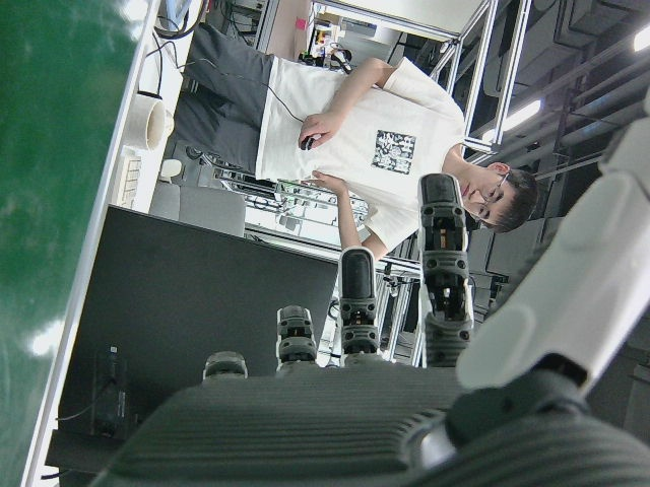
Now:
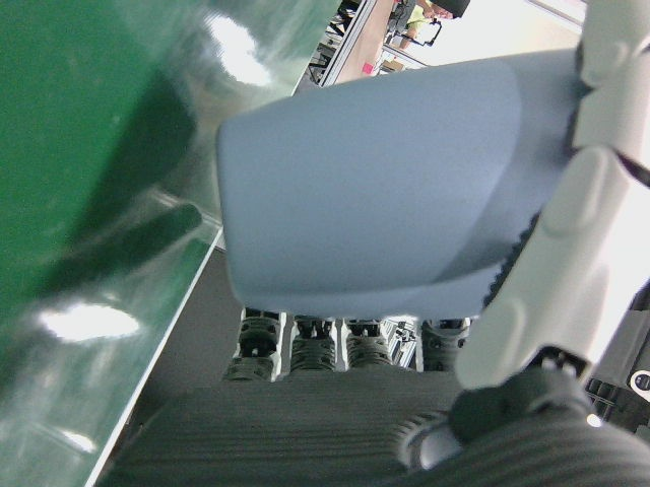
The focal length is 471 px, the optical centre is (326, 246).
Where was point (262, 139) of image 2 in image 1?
out of view
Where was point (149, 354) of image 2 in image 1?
[65, 305]
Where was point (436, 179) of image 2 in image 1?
out of view
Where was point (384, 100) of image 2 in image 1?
out of view
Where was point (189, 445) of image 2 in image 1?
on the gripper
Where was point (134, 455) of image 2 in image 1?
on the gripper
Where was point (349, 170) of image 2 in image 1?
out of view
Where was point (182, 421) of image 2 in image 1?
on the gripper
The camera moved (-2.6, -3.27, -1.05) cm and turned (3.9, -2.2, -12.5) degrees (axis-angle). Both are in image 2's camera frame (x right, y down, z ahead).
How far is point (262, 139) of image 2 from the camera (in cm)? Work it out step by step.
Match in image 1: out of view, so can't triangulate
Depth by eye ≈ 11.0 cm
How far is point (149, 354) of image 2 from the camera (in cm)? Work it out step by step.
Match in image 1: (65, 305)
Lens distortion: small
With the camera's turn undone = (65, 305) rotated by (-3.9, 2.2, 12.5) degrees = (77, 281)
Disparity in y = 281 − 354 = -73 px
Pixels from centre = 281 − 246 = 35 px
Depth = (focal length × move down − pixels from centre × move ahead) ÷ disparity = (471 × (-3.27) − 35 × (-1.05)) ÷ (-73) = (-1540.17 − (-36.75)) ÷ (-73) = -1503.42 ÷ (-73) = 20.6 cm
